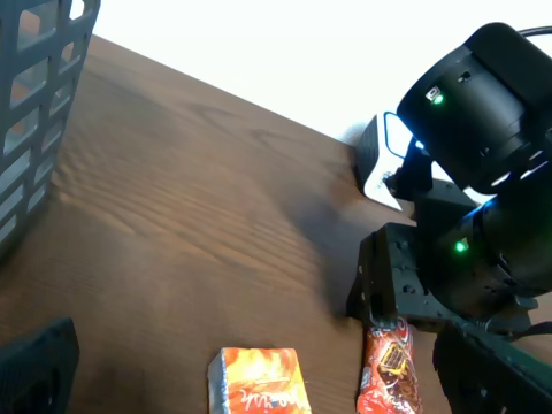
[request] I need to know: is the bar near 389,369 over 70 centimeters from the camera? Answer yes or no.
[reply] no
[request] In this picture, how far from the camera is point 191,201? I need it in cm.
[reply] 34.4 centimeters
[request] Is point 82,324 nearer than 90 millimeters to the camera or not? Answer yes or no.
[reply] no
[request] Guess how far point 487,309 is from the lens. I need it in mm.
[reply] 224 millimeters
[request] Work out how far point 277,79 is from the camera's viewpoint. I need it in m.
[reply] 0.558 meters
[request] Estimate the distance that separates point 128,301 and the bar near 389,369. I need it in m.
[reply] 0.196 meters
